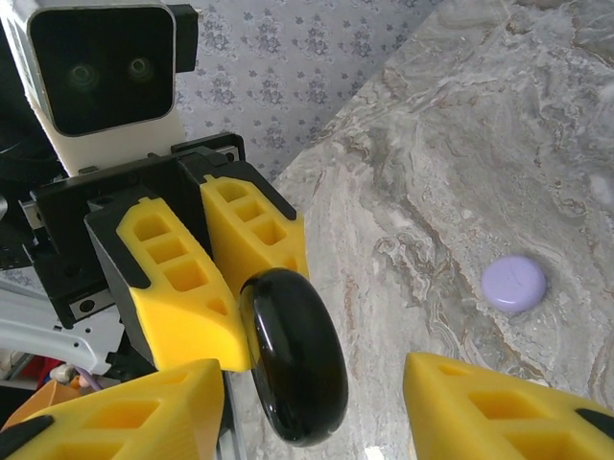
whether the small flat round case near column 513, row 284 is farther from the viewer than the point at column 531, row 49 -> nope
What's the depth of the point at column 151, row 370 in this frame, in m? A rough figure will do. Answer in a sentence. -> The range from the camera to the point at column 151, row 370 is 0.45 meters.
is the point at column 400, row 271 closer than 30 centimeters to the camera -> nope
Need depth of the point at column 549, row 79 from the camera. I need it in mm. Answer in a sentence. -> The estimated depth of the point at column 549, row 79 from the camera is 406 millimeters.
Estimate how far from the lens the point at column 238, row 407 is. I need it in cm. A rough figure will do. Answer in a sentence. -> The depth of the point at column 238, row 407 is 47 centimeters.
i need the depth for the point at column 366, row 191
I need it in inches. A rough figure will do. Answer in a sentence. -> The point at column 366, row 191 sits 20 inches from the camera.
